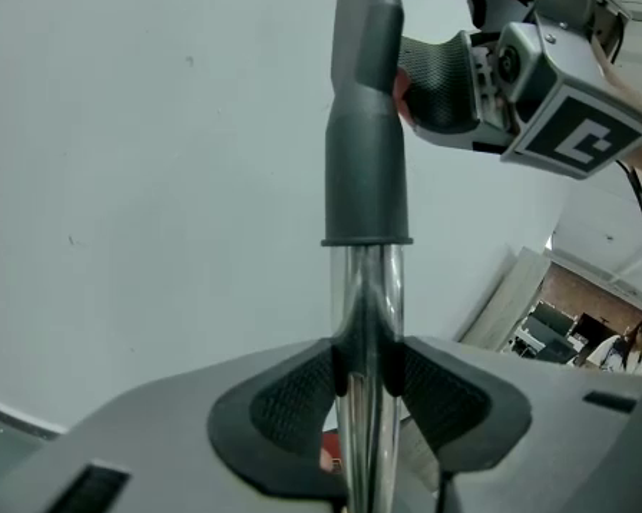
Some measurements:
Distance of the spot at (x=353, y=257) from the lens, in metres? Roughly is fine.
roughly 0.10 m

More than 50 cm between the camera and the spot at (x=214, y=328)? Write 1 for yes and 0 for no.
0

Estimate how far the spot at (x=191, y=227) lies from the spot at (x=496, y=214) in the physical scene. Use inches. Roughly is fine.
roughly 29 in

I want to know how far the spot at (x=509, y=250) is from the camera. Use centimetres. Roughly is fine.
roughly 70 cm

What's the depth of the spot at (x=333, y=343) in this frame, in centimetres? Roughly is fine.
roughly 11 cm

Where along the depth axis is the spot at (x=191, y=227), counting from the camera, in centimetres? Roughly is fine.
roughly 25 cm

